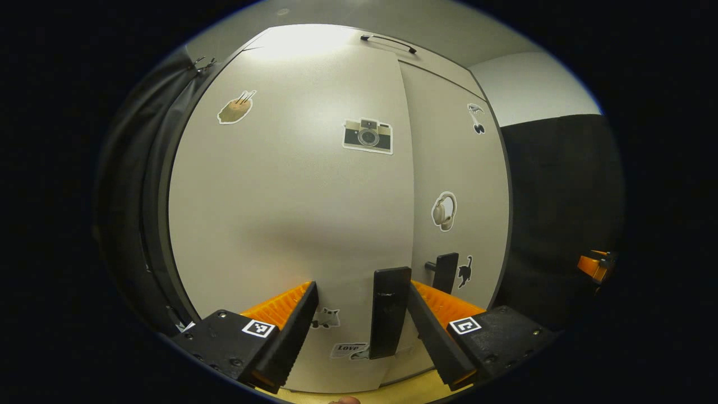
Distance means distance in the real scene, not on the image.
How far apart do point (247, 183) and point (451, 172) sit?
0.218 meters

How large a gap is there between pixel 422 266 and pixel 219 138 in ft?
0.852

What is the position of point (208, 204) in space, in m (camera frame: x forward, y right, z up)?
(0.116, -0.131, 0.001)

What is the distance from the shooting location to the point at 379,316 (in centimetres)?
12.2

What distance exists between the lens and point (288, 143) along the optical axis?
0.443ft

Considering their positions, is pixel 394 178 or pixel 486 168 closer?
pixel 394 178

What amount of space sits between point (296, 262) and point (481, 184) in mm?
255

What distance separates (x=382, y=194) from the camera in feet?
0.495

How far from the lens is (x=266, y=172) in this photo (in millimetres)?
130

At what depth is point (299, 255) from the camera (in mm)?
132

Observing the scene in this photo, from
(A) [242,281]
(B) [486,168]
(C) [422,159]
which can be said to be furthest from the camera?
(B) [486,168]

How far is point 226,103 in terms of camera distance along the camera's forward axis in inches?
4.79

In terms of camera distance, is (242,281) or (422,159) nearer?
(242,281)

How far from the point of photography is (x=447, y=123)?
0.665 ft

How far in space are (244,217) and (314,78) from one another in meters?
0.174

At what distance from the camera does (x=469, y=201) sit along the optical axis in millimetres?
203

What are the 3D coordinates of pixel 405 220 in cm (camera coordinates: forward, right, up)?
(15.5, 4.1, -1.5)
